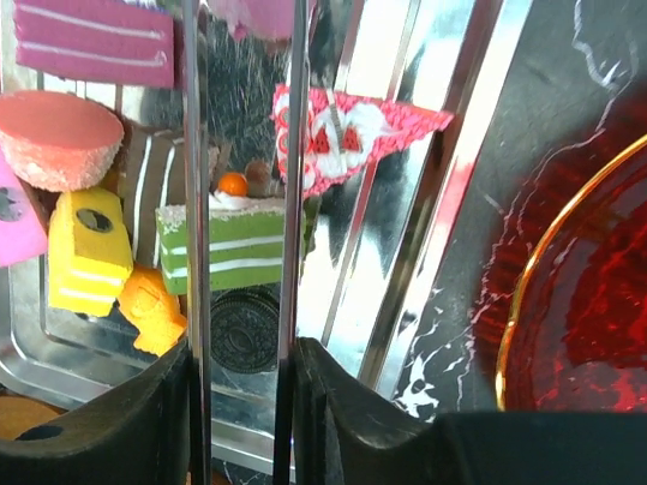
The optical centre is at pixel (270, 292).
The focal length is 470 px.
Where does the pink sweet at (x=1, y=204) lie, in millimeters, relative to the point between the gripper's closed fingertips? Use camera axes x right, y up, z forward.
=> -122, 59, 77
